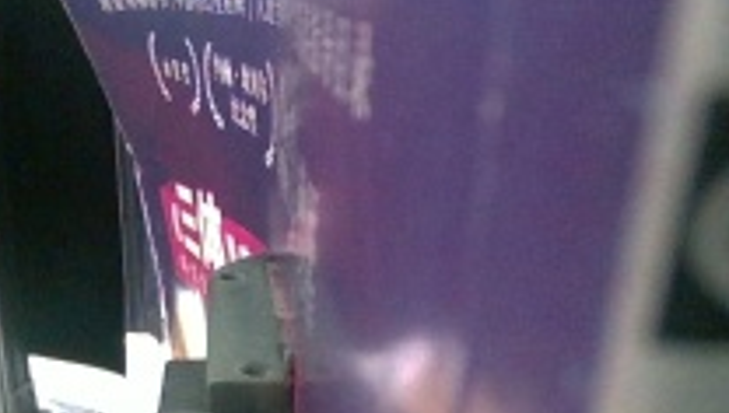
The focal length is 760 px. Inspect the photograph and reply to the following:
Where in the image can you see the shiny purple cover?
[446, 288]

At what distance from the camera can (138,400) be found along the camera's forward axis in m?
1.786

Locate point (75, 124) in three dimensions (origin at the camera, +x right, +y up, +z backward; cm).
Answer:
(-57.1, 16.5, -145.6)

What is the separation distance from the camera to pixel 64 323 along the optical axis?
1583mm

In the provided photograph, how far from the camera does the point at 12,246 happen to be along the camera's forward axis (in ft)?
5.006

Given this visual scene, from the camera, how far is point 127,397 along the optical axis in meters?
1.808

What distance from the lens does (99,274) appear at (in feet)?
5.080

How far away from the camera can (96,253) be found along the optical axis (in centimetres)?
153.4

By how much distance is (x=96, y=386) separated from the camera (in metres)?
1.821

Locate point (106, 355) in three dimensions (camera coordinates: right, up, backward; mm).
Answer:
(-567, -327, -1600)

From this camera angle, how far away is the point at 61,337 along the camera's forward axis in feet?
5.227
